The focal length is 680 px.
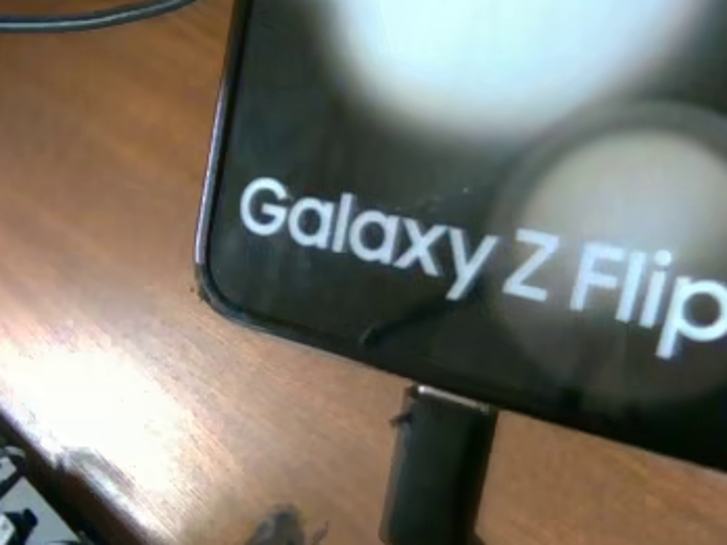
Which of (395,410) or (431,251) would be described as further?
(395,410)

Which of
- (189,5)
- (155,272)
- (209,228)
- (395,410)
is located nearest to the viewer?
(209,228)

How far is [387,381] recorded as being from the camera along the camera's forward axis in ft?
1.274

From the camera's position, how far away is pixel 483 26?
0.073m

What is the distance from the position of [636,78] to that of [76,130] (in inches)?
22.12

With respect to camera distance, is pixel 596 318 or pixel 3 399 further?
pixel 3 399

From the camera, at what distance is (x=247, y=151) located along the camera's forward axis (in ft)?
0.274

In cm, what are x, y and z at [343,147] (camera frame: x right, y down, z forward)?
(-0.2, -1.4, 7.9)

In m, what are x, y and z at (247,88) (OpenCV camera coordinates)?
(-0.014, -0.022, 0.083)

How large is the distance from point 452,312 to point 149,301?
42.9 centimetres

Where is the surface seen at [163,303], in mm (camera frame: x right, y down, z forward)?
(-137, 22, 468)

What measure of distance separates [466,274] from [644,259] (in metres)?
0.018

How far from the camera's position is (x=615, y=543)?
0.319 meters

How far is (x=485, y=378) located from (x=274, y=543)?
0.108 ft

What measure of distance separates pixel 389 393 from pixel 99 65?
0.383 meters

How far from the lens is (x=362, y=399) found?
0.391m

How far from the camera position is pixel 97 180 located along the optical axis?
53.0 cm

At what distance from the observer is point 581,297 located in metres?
0.070

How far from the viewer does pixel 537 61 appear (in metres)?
0.071

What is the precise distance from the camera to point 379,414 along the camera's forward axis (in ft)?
1.262

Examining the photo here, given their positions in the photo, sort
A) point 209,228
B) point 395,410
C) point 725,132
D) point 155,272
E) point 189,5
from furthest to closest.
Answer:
point 189,5
point 155,272
point 395,410
point 209,228
point 725,132

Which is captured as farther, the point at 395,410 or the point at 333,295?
the point at 395,410
